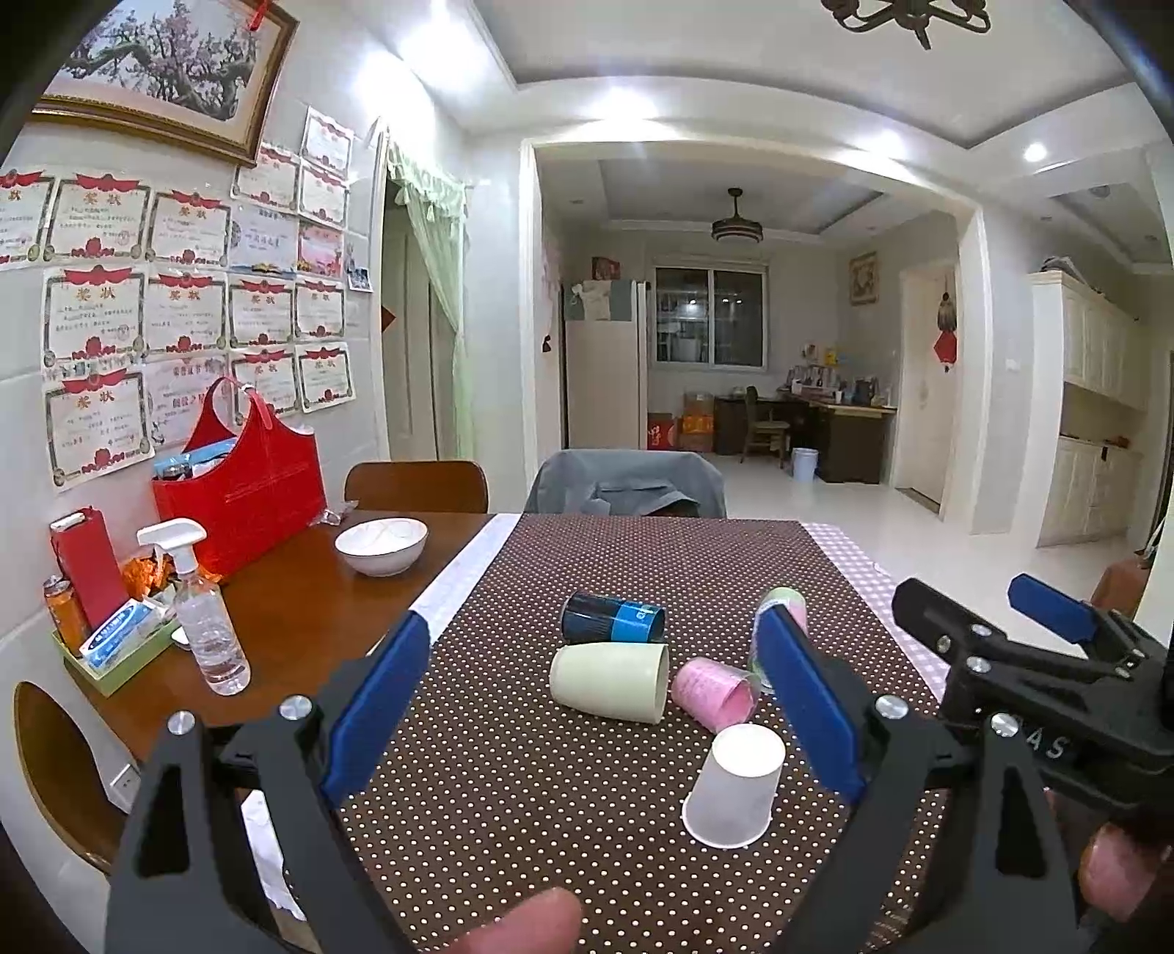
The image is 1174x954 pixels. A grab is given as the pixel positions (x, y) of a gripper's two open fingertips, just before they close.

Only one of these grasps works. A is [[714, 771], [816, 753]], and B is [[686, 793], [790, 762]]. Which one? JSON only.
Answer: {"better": "B", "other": "finger_hits_object"}

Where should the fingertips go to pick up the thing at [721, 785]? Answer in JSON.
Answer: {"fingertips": [[689, 768], [790, 790]]}

